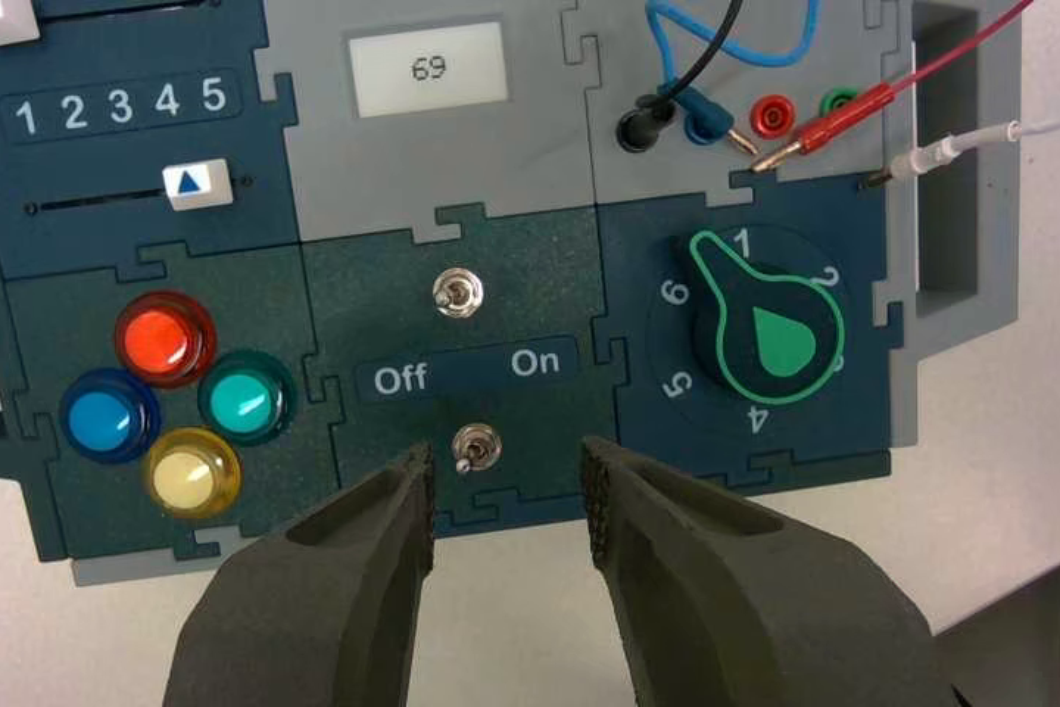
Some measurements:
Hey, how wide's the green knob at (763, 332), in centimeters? ~5 cm
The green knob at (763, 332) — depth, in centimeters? ~20 cm
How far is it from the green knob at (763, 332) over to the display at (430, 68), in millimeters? ~137 mm
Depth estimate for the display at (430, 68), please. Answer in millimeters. ~206 mm
